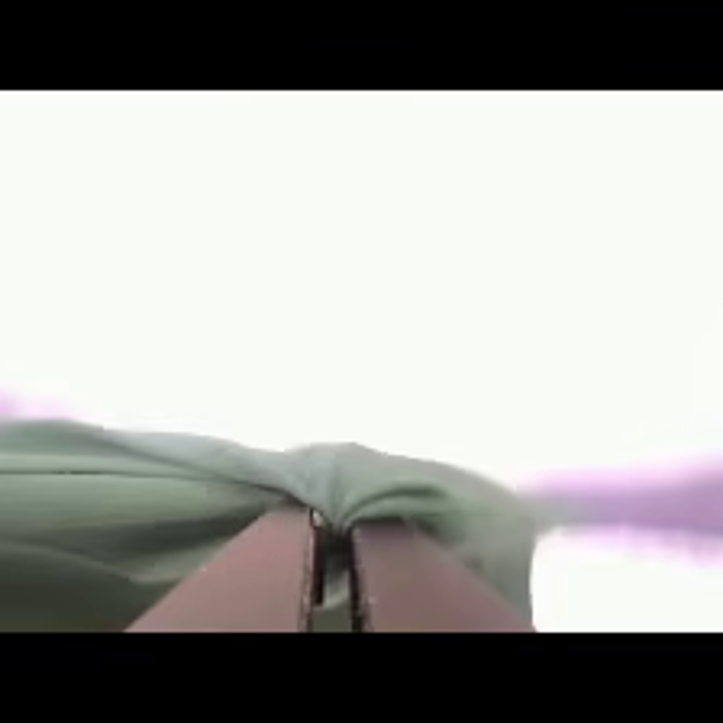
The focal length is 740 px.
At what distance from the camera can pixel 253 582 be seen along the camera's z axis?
11.2 cm

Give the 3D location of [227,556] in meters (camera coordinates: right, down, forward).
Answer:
(-0.014, 0.025, 0.120)

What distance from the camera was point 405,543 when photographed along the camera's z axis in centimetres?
13.3

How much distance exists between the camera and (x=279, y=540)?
0.13 metres

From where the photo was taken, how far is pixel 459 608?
4.15 inches

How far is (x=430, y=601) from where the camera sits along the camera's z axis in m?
0.11

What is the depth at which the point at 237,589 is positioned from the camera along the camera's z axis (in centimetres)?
10.9

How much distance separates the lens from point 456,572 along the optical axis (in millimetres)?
120

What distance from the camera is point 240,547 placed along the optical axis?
0.12m

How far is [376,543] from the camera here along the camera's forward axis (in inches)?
5.47
